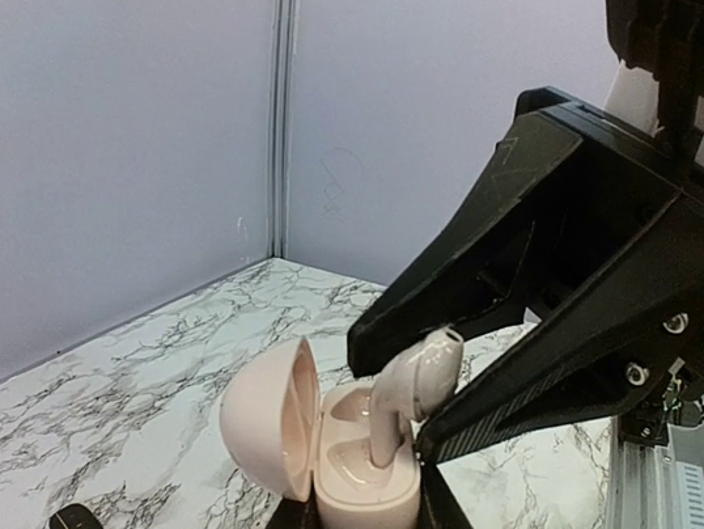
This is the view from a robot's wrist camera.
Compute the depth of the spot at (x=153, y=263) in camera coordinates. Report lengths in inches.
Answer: 28.3 in
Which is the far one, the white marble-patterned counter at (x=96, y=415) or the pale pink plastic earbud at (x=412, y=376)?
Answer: the white marble-patterned counter
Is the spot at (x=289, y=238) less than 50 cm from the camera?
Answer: no
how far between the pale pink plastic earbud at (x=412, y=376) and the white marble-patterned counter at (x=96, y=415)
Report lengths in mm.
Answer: 506 mm
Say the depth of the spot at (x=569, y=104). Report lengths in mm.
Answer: 120 mm
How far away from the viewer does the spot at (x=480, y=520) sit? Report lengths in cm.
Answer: 34.7 cm
